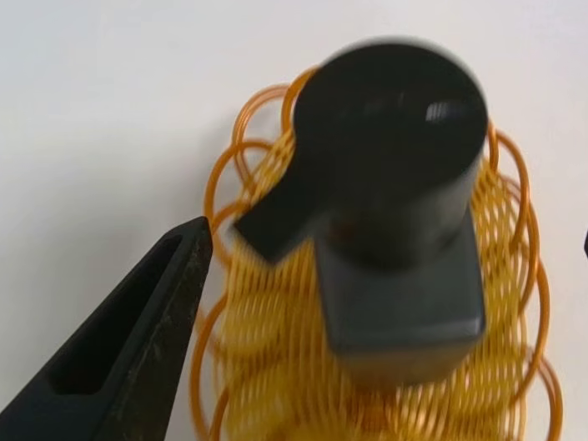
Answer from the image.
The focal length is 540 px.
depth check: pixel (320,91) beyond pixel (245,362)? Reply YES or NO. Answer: NO
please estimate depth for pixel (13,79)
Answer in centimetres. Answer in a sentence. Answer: That's 30.8 cm.
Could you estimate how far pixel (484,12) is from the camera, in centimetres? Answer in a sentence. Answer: The depth is 28.6 cm.
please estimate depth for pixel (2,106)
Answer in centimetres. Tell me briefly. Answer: Looks like 30.2 cm.
